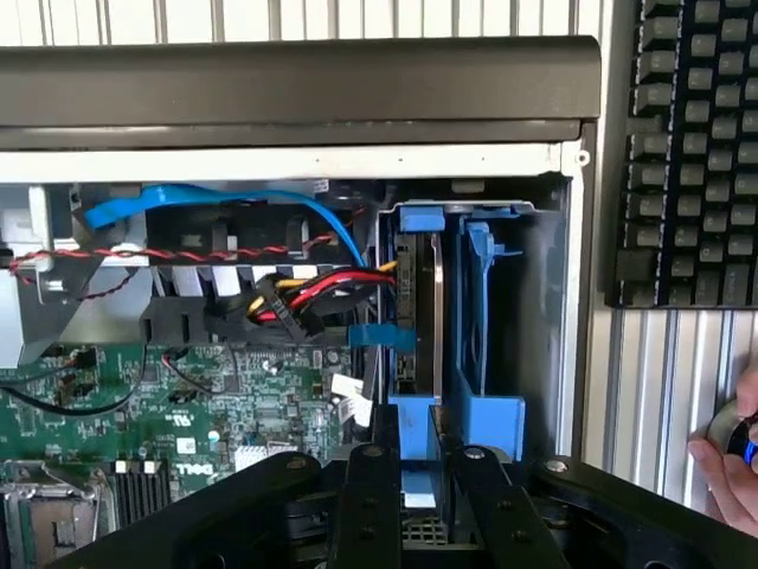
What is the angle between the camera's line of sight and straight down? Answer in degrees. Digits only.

5

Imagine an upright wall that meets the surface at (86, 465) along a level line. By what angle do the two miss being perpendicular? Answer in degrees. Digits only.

5

